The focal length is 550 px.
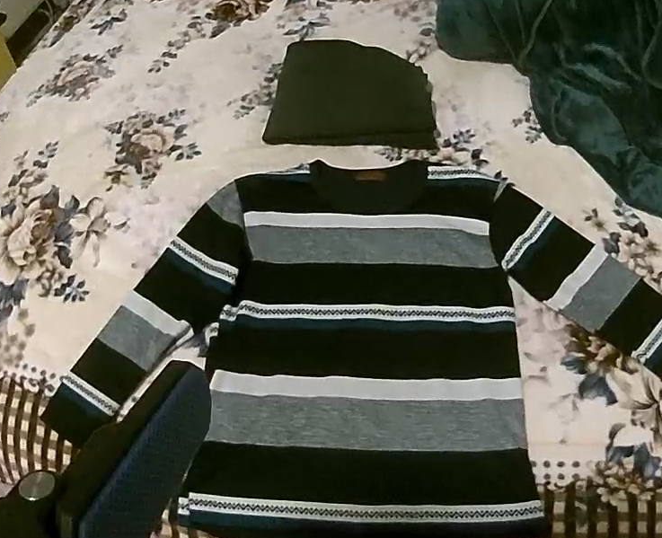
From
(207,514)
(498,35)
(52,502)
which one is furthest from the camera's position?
(498,35)

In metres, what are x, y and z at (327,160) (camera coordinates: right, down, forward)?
(-0.008, -0.184, 0.935)

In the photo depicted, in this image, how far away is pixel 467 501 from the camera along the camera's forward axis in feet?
2.08

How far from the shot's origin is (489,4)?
0.94 metres

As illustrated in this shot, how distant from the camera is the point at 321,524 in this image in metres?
0.64

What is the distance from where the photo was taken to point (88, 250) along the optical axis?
2.898ft

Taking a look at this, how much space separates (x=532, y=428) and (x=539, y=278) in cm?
22.8

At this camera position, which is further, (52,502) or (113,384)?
(113,384)

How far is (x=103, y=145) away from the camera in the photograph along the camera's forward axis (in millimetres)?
1007

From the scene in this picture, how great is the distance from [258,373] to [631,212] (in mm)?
645

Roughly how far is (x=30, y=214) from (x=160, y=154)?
28.5 cm

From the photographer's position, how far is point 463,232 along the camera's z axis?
2.731ft

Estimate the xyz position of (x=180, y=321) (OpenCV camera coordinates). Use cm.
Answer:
(-22.0, 7.8, 78.6)

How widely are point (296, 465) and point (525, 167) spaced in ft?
1.98

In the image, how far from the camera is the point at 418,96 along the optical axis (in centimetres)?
96.6

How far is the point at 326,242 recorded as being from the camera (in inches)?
33.28

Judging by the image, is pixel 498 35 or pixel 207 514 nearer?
pixel 207 514

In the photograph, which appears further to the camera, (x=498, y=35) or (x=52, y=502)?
(x=498, y=35)

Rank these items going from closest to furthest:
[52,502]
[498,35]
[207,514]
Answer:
[52,502] < [207,514] < [498,35]

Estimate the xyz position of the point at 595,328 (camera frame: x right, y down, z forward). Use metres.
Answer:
(0.371, 0.092, 0.724)

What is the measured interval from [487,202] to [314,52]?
473 millimetres

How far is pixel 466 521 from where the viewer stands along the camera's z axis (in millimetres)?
620

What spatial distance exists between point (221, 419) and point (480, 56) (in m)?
0.82
